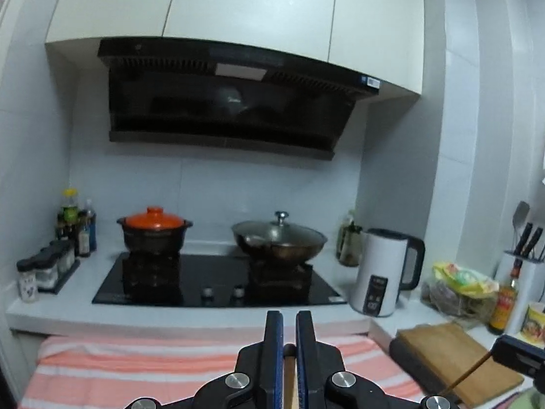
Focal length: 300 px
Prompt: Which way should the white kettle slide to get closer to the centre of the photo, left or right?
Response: Left.

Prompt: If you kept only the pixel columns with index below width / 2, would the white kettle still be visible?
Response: No.

